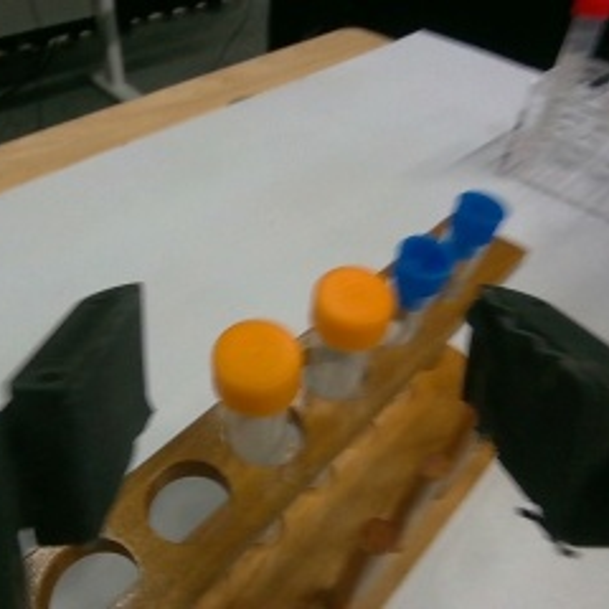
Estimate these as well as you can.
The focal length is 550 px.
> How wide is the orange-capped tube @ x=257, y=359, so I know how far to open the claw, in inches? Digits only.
0.7
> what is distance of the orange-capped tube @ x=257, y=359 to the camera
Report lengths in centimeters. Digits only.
12.4
